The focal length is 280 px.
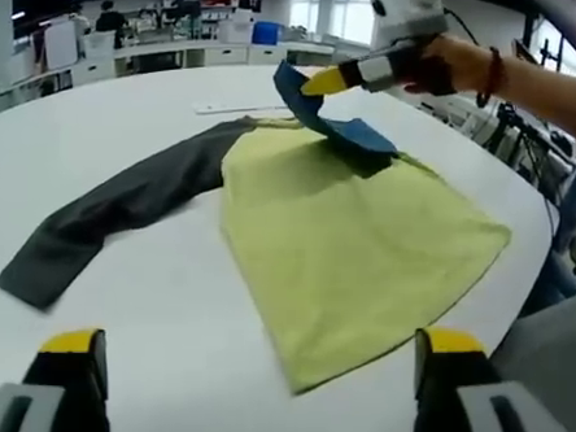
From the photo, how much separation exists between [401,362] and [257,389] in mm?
108

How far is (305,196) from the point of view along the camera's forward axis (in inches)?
12.35

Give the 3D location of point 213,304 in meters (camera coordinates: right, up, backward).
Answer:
(-0.055, -0.067, -0.194)

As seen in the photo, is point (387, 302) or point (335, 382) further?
point (387, 302)

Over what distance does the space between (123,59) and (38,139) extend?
232.0 centimetres

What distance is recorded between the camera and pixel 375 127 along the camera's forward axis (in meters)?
0.566

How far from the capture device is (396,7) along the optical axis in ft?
0.668

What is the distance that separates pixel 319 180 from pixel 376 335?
20.7cm

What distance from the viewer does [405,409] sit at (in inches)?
5.63

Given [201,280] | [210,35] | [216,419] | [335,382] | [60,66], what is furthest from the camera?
[210,35]

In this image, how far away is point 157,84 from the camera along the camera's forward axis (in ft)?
2.308

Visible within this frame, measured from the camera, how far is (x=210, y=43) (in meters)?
2.172

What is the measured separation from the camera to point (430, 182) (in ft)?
1.296

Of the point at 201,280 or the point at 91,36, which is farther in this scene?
the point at 91,36

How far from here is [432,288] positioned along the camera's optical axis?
23.1 cm

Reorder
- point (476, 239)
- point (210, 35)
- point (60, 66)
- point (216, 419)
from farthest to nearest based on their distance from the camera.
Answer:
point (210, 35), point (60, 66), point (476, 239), point (216, 419)

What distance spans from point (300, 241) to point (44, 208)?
0.310 m

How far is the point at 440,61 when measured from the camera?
22.6cm

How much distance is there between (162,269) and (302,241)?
0.426 ft

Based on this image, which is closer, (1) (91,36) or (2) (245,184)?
(2) (245,184)

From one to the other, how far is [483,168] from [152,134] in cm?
70.7

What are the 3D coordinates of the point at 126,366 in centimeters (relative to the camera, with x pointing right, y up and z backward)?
(-10.6, -10.3, -14.0)

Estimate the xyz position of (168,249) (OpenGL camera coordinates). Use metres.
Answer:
(-0.107, -0.031, -0.228)
